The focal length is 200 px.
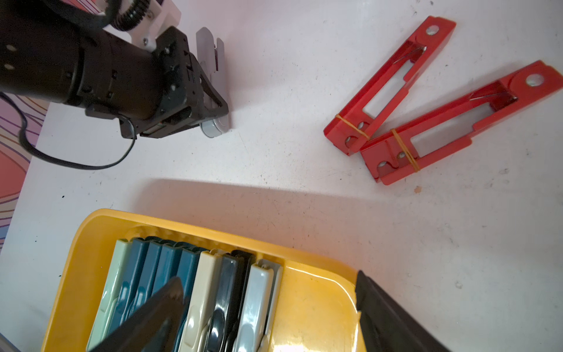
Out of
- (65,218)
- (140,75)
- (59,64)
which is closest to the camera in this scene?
(59,64)

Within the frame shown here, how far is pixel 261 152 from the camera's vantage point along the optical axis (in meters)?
0.26

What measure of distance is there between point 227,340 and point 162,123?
209 millimetres

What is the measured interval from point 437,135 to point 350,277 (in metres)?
0.16

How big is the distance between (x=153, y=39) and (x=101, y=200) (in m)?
0.30

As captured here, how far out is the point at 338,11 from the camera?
0.27 m

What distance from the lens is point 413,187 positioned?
7.77 inches

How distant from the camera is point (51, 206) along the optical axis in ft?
1.33

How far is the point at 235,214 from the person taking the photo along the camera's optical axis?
0.26 metres

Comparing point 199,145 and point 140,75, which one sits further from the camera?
point 199,145

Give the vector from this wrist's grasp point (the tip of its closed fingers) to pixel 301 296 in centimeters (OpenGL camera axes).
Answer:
(2.3, -6.6, -11.0)

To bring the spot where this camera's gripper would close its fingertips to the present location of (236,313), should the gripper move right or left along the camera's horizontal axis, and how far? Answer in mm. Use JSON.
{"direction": "left", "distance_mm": 43}

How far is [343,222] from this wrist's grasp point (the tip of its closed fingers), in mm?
136

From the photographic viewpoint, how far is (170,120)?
0.652 feet

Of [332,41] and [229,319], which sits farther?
[332,41]

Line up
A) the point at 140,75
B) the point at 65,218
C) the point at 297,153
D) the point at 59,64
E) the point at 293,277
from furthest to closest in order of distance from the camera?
the point at 65,218 > the point at 297,153 > the point at 293,277 > the point at 140,75 > the point at 59,64

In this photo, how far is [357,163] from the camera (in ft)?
0.72

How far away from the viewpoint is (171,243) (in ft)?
0.83

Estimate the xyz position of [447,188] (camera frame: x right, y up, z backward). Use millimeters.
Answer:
(165, -11, -188)

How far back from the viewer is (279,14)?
30.5 centimetres

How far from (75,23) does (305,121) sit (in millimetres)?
212

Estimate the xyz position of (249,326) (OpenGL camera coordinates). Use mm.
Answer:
(-23, -133, -187)

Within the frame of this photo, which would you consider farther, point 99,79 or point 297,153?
point 297,153

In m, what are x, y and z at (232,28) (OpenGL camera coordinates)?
(-0.070, 0.232, -0.333)

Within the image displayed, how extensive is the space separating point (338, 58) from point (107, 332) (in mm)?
433

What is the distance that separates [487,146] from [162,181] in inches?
15.64

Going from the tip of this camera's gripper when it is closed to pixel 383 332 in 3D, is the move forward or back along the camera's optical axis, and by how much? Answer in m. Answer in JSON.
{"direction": "back", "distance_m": 0.027}
